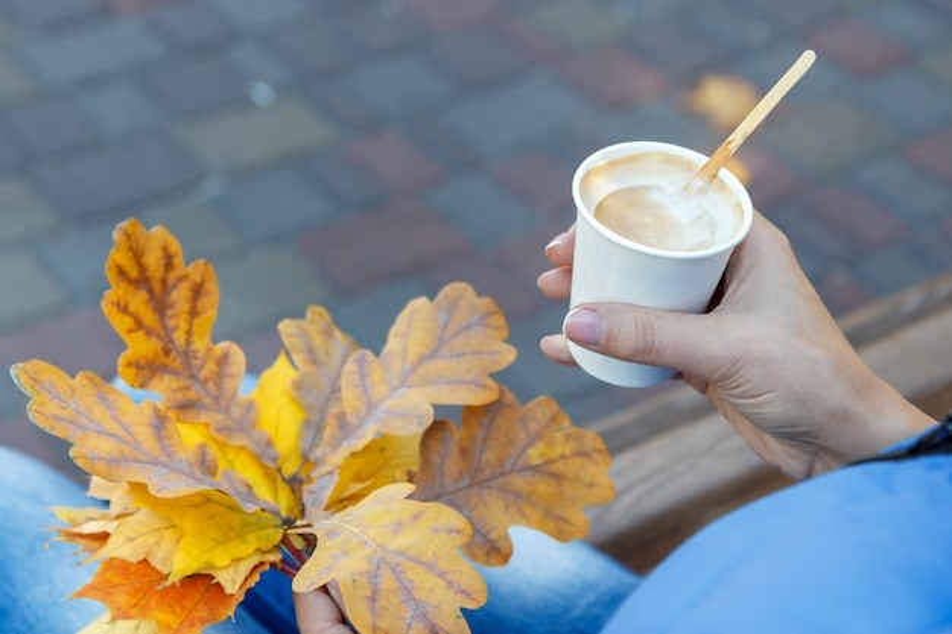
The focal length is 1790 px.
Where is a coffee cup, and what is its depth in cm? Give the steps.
Location: (651, 239)
Edge pixels: (606, 382), (679, 148)
Span in the image = √((679 − 606)² + (382 − 148)²) = 245 px
True span ≈ 9.4 cm
Distance = focal length × true span / span in the image = 1790 × 9.4 / 245 = 68.7 cm
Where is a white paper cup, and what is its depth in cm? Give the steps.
Location: (642, 263)
Edge pixels: (618, 385), (666, 145)
Span in the image = √((666 − 618)² + (385 − 145)²) = 245 px
True span ≈ 9.2 cm
Distance = focal length × true span / span in the image = 1790 × 9.2 / 245 = 67.2 cm
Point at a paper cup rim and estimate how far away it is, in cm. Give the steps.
Location: (675, 151)
Edge pixels: (575, 171), (752, 224)
Span in the image = √((752 − 575)² + (224 − 171)²) = 185 px
True span ≈ 7.2 cm
Distance = focal length × true span / span in the image = 1790 × 7.2 / 185 = 69.7 cm
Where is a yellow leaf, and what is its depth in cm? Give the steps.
Location: (123, 434)
Edge pixels: (11, 370), (263, 507)
Span in the image = √((263 − 11)² + (507 − 370)²) = 287 px
True span ≈ 10.0 cm
Distance = focal length × true span / span in the image = 1790 × 10.0 / 287 = 62.4 cm
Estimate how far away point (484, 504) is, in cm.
66.4
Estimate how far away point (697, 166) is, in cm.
69.7
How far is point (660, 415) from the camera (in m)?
0.832
